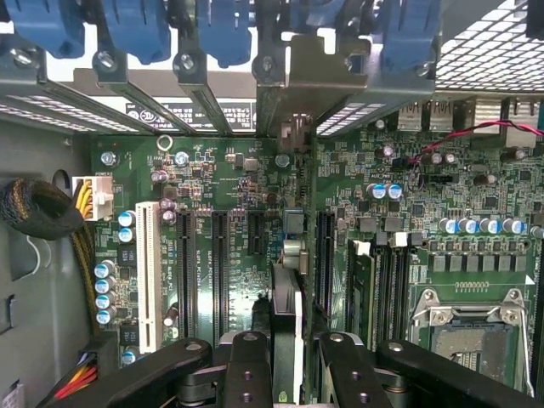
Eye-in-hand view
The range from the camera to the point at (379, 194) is 19.3 cm.
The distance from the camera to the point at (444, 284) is 20.7 cm.
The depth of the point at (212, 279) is 20.0 cm.
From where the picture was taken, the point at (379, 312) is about 20.6 cm away.
